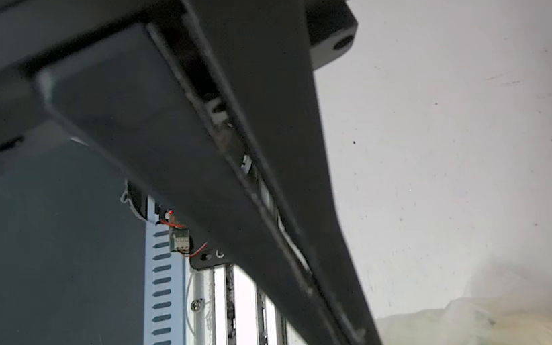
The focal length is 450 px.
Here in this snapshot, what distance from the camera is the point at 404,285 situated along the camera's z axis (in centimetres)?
40.3

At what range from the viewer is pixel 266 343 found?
44.0cm

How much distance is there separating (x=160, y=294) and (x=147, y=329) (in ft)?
0.10

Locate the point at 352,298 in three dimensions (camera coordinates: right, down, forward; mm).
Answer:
(17, 25, 96)

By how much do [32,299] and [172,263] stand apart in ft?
0.50

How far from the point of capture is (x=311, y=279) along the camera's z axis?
9.6 centimetres

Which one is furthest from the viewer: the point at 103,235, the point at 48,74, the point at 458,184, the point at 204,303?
the point at 103,235

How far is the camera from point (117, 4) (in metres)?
0.08

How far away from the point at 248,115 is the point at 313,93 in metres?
0.01

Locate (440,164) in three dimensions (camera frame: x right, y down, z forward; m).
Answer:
(0.162, -0.007, 0.422)

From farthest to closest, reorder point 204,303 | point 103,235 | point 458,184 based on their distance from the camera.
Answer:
point 103,235
point 204,303
point 458,184

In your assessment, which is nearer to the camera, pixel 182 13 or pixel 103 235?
pixel 182 13

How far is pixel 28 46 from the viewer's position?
0.08 metres

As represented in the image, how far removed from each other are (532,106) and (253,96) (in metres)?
0.41

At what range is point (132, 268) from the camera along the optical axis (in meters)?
0.51

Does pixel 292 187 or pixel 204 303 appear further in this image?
pixel 204 303

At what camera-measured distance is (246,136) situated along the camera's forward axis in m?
0.09

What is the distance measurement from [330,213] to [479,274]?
0.34 metres

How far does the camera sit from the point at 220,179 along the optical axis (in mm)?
87

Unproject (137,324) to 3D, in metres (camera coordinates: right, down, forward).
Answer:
(-0.125, 0.135, 0.488)

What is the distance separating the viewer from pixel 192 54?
8.8 cm

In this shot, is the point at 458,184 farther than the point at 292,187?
Yes
